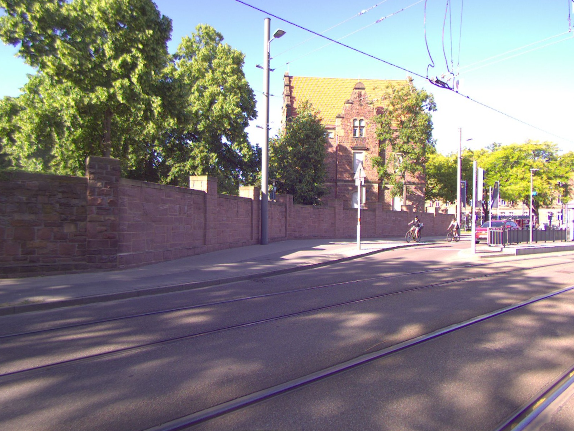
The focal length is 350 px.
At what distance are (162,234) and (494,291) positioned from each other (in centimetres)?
878

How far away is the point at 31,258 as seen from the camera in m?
7.84

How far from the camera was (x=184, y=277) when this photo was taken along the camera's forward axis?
26.4ft

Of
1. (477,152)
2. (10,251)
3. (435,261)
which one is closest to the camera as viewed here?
(10,251)

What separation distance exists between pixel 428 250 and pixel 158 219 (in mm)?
12404

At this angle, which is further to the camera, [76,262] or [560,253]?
[560,253]

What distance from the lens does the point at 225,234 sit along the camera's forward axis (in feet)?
47.2

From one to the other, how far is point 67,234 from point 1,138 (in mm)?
12135

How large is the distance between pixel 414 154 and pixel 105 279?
115ft

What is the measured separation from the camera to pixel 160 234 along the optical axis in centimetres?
1051

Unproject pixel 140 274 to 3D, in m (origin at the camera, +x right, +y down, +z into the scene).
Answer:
(-3.40, 1.32, 8.00)

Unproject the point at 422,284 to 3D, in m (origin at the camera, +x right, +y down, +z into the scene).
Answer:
(3.18, 1.57, 8.52)

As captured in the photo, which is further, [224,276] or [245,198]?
[245,198]

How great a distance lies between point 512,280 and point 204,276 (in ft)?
25.7

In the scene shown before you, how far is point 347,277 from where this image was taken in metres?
9.36

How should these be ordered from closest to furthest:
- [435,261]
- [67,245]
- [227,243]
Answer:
1. [67,245]
2. [435,261]
3. [227,243]

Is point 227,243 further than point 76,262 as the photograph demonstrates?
Yes

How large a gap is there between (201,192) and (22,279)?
6421 millimetres

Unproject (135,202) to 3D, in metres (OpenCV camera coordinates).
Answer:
(-4.17, -0.36, 9.51)

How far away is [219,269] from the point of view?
925 cm

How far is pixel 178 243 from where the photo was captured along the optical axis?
11388mm

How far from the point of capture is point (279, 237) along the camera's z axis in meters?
20.2

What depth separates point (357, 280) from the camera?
890 centimetres
